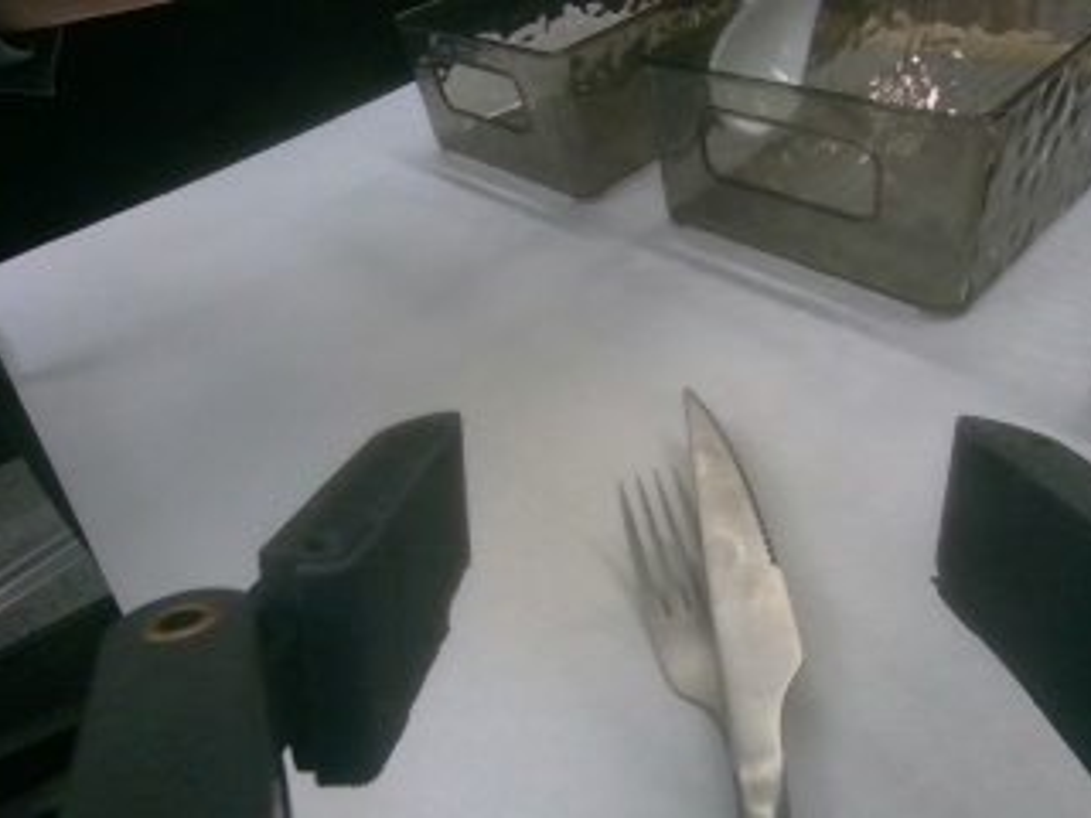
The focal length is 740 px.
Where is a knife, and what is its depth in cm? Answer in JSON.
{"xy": [755, 628], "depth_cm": 18.1}
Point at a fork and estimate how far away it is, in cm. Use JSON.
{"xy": [669, 570], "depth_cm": 21.6}
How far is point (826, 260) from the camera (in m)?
0.298
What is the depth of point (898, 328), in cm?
27.6
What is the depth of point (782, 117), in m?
0.271
